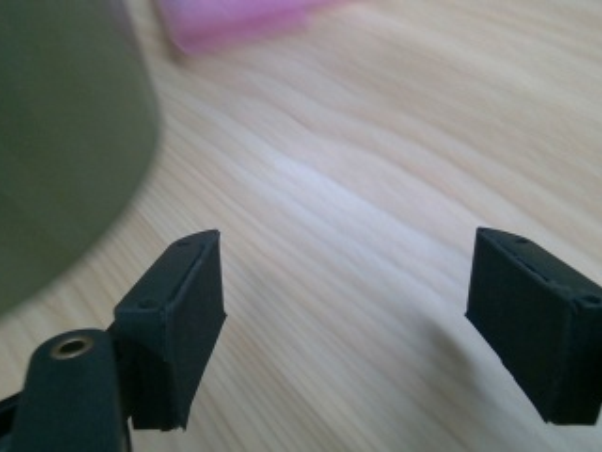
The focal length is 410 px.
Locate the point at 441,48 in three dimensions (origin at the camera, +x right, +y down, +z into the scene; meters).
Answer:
(0.063, -0.080, 0.182)

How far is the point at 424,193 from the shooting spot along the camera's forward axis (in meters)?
0.140

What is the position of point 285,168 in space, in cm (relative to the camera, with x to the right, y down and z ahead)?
(-0.6, -2.1, 15.2)

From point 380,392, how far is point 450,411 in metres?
0.018

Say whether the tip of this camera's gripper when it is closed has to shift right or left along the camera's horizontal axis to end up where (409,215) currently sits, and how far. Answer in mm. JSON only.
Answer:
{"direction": "right", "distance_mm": 24}

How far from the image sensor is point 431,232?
131 millimetres

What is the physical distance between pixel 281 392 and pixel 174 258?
0.052 m

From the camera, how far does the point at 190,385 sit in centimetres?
7.2

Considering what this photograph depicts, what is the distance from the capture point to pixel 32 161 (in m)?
0.117

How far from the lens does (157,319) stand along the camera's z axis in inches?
2.46

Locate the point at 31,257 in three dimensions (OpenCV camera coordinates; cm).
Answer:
(-8.2, 0.9, 12.6)

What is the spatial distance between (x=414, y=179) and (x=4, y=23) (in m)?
0.125

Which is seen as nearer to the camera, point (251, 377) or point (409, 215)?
point (251, 377)

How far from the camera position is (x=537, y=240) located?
0.126m

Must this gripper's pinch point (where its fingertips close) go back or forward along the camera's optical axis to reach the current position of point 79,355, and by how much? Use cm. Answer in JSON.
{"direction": "back", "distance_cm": 5.3}

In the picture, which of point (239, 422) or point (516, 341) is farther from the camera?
point (239, 422)

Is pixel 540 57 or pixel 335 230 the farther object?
pixel 540 57

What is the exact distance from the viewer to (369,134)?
0.157 metres

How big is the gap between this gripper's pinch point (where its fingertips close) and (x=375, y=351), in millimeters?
30

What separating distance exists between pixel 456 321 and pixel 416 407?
0.027 m

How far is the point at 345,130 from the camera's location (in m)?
0.160

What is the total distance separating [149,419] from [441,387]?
74 mm

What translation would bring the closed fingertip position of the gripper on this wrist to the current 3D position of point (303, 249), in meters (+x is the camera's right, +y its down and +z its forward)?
(-0.011, 0.001, 0.020)

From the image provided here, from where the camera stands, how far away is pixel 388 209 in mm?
137

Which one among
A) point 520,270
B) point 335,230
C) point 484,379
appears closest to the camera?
point 520,270

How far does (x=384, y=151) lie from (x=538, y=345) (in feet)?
0.314

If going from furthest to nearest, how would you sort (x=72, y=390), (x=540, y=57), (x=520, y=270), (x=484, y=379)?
(x=540, y=57), (x=484, y=379), (x=520, y=270), (x=72, y=390)
